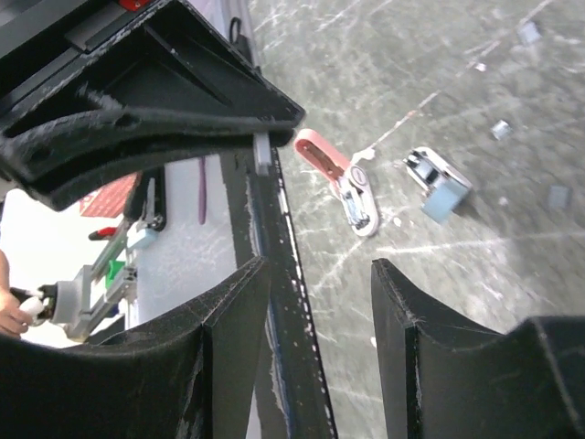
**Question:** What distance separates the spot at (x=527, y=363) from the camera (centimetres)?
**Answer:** 3.4 cm

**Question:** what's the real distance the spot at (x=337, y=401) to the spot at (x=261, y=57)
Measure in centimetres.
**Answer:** 47.1 cm

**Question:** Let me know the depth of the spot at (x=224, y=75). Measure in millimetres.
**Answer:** 194 mm

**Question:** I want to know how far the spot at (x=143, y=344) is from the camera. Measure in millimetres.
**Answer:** 74 mm

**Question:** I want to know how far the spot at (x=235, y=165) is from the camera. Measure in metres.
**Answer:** 0.587 m

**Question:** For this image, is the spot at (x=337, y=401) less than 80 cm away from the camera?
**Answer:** yes

